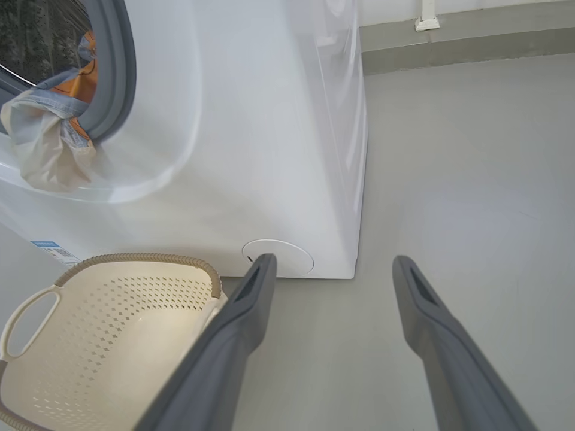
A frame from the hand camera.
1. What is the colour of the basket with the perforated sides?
The basket is cream, with a tan rim.
2. Give me the direct distance from the spot at (84, 155) to the spot at (81, 403). In centimetres, please. No need to be exact.
about 37 centimeters
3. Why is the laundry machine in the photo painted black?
The body of the machine is white, not black.
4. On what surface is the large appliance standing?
A smooth grey floor
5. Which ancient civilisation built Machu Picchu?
The Inca civilisation
